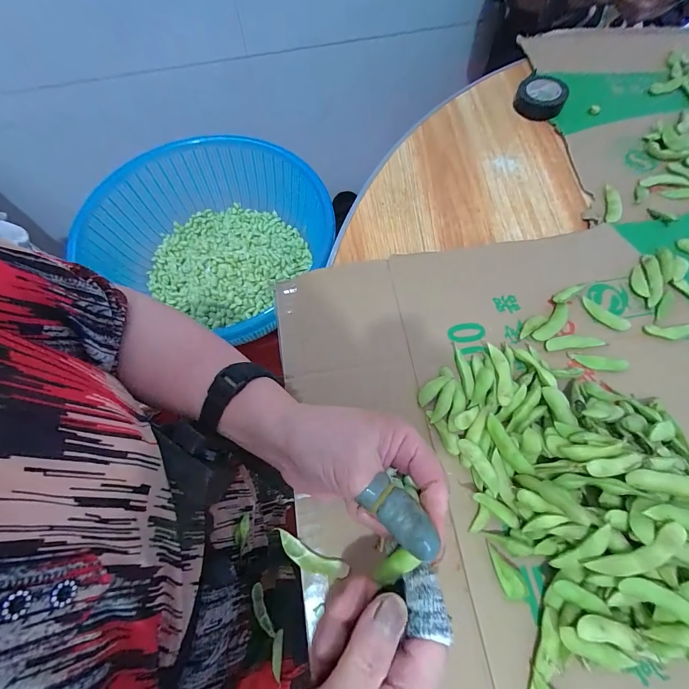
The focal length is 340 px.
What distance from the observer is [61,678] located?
173 mm

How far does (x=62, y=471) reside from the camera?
0.633 feet

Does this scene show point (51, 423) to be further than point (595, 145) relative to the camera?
No

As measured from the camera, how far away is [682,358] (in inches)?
11.93

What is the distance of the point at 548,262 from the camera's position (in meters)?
0.342

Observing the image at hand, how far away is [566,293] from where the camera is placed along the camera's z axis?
0.319 m

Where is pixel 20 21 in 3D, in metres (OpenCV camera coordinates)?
(-0.511, -0.510, 0.539)

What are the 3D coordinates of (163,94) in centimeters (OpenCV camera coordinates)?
(-39.5, -54.6, 74.5)

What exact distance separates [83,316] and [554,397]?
0.366 m

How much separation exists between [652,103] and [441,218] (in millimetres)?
341

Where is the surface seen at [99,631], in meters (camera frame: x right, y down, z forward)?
(-0.141, 0.165, 0.197)

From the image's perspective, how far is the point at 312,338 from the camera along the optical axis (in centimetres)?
32.3

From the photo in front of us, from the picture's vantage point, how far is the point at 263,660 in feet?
1.214

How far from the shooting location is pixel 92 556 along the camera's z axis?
0.645ft

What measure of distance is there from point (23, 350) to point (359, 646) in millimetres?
235

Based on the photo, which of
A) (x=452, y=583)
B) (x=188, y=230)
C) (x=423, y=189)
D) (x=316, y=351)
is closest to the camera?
(x=452, y=583)

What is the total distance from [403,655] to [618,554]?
0.148 meters

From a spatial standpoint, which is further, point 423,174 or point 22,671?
point 423,174

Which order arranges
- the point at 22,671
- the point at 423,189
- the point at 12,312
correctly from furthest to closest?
the point at 423,189, the point at 12,312, the point at 22,671

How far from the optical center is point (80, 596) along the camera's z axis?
18.9 centimetres

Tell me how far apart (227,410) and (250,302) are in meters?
0.360

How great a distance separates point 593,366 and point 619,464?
10.1 centimetres
